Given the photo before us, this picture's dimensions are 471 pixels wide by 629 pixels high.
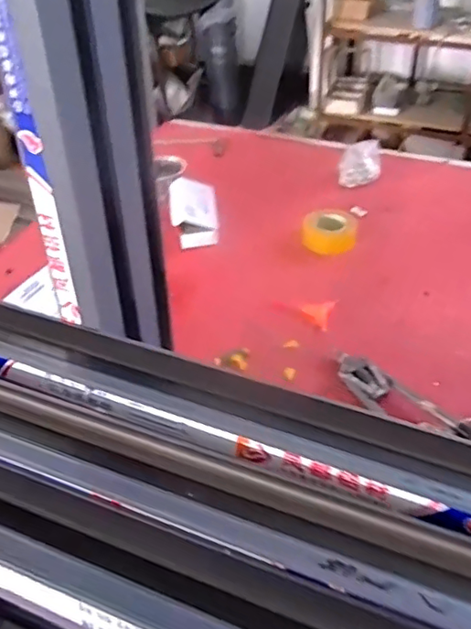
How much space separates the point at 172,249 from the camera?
52.08 inches

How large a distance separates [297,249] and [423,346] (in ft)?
1.353

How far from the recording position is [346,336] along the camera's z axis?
1.047m

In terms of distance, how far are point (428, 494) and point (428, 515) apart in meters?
0.015

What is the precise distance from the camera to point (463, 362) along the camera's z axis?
984mm

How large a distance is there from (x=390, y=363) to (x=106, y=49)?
0.743 m

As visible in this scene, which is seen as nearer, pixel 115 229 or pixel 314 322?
pixel 115 229

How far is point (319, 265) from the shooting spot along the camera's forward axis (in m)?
1.243

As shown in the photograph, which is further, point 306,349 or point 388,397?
point 306,349

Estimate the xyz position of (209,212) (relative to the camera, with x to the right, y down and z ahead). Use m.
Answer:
(-0.060, -0.251, 1.327)

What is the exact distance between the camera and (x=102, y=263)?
0.548 meters

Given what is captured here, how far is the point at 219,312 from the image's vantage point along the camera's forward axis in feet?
3.774

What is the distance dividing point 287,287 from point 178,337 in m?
0.277

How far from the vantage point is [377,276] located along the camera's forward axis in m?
1.192

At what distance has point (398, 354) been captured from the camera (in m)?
1.016

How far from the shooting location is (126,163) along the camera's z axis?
0.538 meters

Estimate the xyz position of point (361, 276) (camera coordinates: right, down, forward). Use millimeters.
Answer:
(286, -88, 1193)

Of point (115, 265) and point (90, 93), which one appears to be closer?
point (90, 93)

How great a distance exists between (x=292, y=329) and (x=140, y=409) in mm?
646

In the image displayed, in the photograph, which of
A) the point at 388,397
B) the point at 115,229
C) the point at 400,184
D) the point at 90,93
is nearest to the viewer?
the point at 90,93

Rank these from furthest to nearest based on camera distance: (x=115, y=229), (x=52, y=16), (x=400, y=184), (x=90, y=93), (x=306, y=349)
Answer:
(x=400, y=184)
(x=306, y=349)
(x=115, y=229)
(x=90, y=93)
(x=52, y=16)

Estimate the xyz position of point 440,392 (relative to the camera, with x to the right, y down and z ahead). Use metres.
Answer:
(0.368, 0.138, 0.947)

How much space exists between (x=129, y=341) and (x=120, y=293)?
5.4cm
